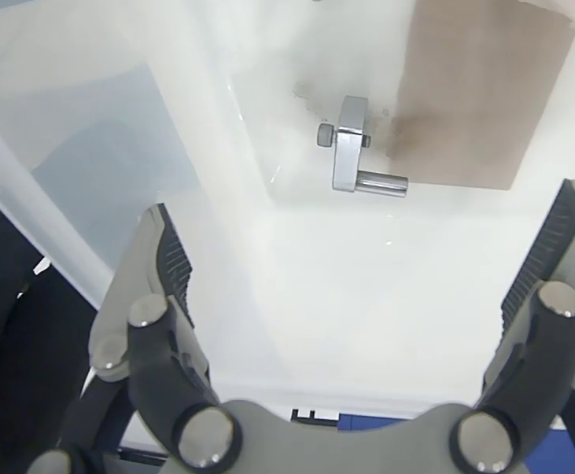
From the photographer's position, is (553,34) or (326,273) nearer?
(553,34)

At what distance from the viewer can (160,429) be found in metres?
0.07

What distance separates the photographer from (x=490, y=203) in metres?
0.18

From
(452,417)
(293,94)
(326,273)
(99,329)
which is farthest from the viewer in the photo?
(326,273)

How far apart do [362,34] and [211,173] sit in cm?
10.8

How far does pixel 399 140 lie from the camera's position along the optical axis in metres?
0.17

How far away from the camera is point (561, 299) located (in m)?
0.07

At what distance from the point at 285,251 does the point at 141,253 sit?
0.14 m

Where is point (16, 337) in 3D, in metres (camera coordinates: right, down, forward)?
(-0.472, 0.176, 0.727)

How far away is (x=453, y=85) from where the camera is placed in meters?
0.14

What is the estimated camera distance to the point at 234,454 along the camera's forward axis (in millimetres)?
63

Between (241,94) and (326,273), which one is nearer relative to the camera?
(241,94)

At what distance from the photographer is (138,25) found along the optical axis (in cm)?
14.8

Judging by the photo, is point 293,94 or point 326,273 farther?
point 326,273

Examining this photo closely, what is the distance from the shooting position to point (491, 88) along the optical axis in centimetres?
13.7

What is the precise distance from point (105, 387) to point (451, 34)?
0.15 meters

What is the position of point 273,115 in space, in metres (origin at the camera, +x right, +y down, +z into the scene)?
(-0.004, -0.055, 0.168)

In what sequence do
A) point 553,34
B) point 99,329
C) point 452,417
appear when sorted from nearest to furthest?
1. point 452,417
2. point 99,329
3. point 553,34

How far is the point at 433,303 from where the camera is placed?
0.27 meters

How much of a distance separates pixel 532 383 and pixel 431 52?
118mm

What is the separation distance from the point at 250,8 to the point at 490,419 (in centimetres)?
14.4

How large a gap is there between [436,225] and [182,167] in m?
0.14

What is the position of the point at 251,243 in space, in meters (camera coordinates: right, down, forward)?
(-0.019, 0.004, 0.246)
